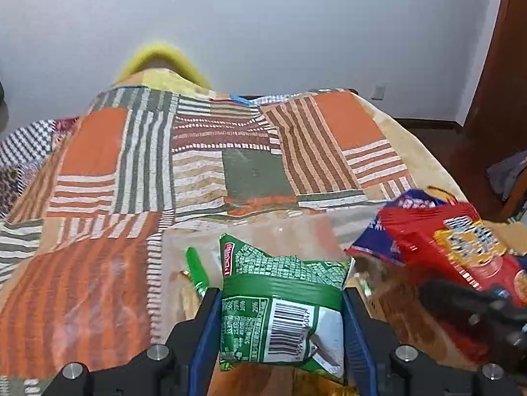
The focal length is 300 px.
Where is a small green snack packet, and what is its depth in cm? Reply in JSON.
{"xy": [282, 305], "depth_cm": 9.7}
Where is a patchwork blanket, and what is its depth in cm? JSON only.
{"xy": [46, 275], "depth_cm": 23.3}
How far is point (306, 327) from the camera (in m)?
0.094
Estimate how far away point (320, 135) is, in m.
0.596
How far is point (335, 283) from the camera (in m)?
0.109
